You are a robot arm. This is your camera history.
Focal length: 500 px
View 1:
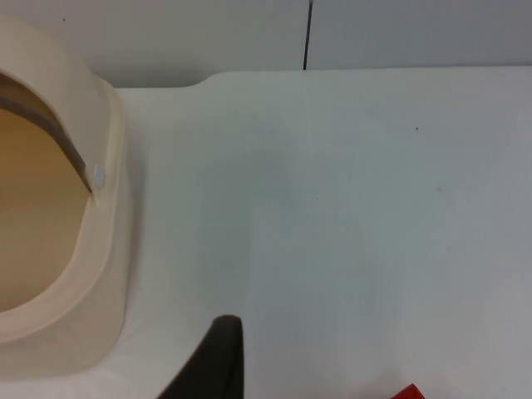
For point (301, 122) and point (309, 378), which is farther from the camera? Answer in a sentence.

Seen from the camera, of point (301, 122) and point (309, 378) the further one is point (301, 122).

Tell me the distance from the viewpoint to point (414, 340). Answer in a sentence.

The camera's distance to point (414, 340) comes out to 46 centimetres.

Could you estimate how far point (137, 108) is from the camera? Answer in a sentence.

The scene depth at point (137, 108) is 64 centimetres.

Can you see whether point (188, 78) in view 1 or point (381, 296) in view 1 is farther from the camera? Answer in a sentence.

Ranking point (188, 78) in view 1 and point (381, 296) in view 1 by depth, the farther comes out as point (188, 78) in view 1.

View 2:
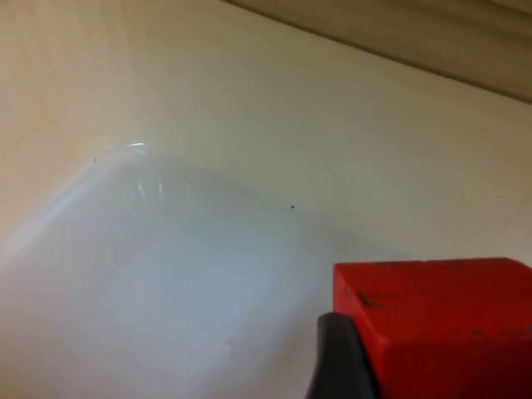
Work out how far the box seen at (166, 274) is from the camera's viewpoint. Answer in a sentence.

From where the picture was taken, the box seen at (166, 274) is about 29 centimetres away.

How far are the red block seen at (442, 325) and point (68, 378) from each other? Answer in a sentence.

The 3D distance between the red block seen at (442, 325) and point (68, 378) comes to 22 centimetres.

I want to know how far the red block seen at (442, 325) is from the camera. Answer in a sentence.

In camera coordinates, the red block seen at (442, 325) has a depth of 9 centimetres.

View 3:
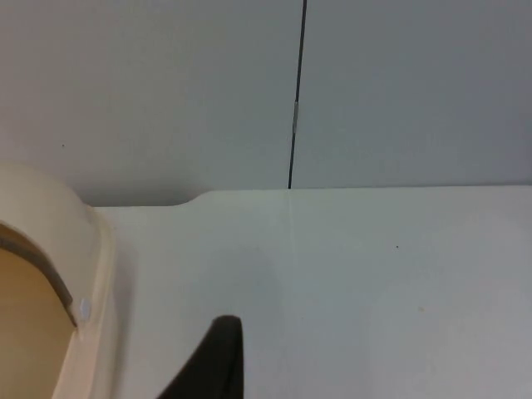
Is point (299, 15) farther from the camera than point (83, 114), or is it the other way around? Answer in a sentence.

Of point (299, 15) and point (83, 114), the one with the larger depth is point (83, 114).

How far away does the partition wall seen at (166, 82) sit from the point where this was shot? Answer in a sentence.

From the lens, the partition wall seen at (166, 82) is about 57 centimetres away.

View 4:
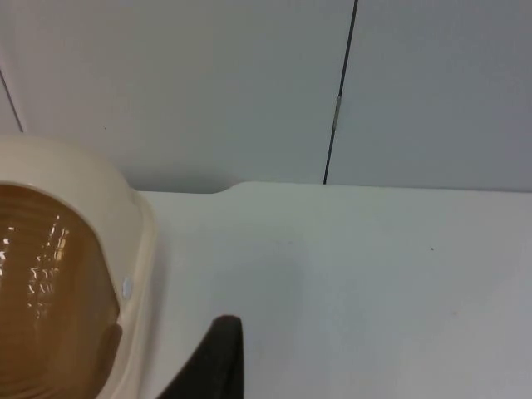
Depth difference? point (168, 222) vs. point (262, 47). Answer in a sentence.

The depth of point (168, 222) exceeds that of point (262, 47) by 11 centimetres.

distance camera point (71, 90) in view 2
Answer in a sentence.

In camera coordinates, point (71, 90) in view 2 has a depth of 31 centimetres.

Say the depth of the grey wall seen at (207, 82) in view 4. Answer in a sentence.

The camera is separated from the grey wall seen at (207, 82) in view 4 by 58 centimetres.

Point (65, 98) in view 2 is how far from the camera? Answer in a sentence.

The photo places point (65, 98) in view 2 at a depth of 31 centimetres.

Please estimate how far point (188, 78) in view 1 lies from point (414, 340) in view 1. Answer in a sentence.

The vector from point (188, 78) in view 1 to point (414, 340) in view 1 has a length of 44 centimetres.

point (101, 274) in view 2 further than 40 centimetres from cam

No.

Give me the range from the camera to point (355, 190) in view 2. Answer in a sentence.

The camera's distance to point (355, 190) in view 2 comes out to 30 centimetres.

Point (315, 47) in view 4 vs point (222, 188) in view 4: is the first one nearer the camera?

Yes.

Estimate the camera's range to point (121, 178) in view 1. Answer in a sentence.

Point (121, 178) in view 1 is at a depth of 42 centimetres.

